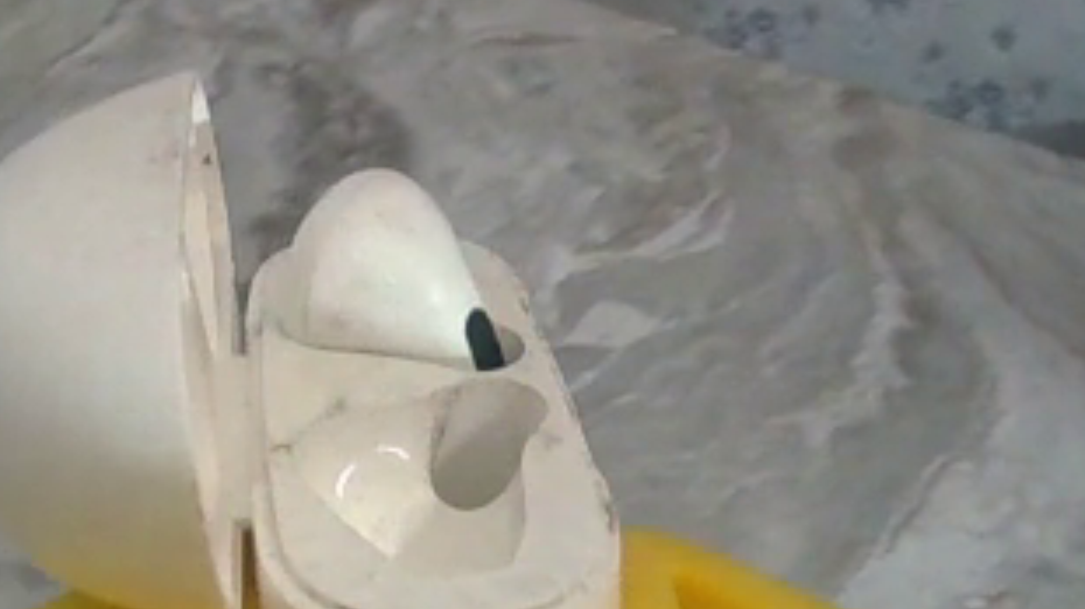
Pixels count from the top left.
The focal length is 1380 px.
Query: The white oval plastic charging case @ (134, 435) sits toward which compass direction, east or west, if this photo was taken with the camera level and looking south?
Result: east
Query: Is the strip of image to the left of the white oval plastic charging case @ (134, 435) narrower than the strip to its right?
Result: yes
